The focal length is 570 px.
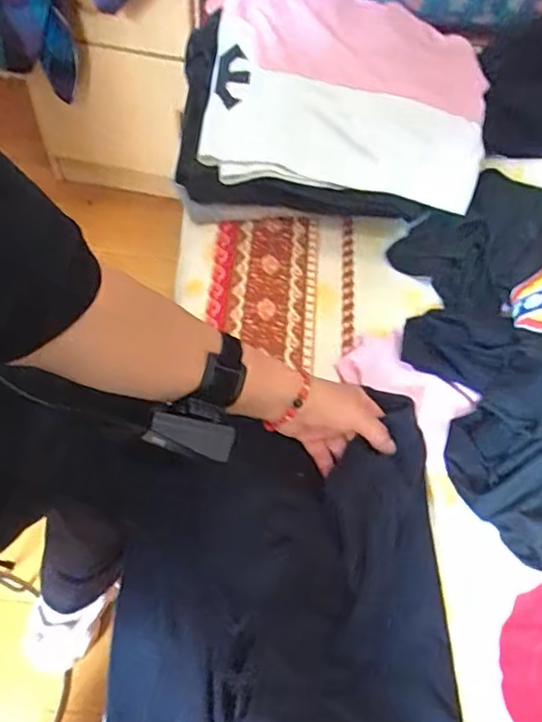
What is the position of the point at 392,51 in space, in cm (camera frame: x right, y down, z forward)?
(14.4, -36.3, 69.9)

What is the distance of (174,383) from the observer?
0.452m

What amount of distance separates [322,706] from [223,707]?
75 mm

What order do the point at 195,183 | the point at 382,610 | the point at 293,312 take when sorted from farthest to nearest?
the point at 195,183
the point at 293,312
the point at 382,610

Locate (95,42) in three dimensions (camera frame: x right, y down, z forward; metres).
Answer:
(-0.334, -0.605, 1.154)

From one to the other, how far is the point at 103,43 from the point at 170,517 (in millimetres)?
998

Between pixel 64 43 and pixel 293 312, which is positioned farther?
pixel 64 43

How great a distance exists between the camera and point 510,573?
49.7cm

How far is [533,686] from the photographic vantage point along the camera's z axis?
0.451 metres

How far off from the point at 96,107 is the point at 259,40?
690 millimetres

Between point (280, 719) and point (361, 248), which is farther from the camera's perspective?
point (361, 248)

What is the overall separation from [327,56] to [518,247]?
12.68 inches

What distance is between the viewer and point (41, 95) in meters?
1.171

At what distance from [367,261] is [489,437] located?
0.875 feet

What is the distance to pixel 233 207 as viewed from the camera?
700 millimetres

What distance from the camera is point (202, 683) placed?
0.426 m

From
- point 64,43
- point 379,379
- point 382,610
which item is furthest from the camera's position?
point 64,43

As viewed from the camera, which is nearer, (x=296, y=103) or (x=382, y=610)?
(x=382, y=610)

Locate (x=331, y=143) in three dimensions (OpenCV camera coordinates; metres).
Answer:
(0.070, -0.246, 0.669)

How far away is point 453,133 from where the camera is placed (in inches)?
26.10

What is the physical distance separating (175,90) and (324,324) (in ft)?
2.419

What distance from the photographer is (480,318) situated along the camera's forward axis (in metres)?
0.636

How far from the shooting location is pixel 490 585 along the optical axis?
487 millimetres
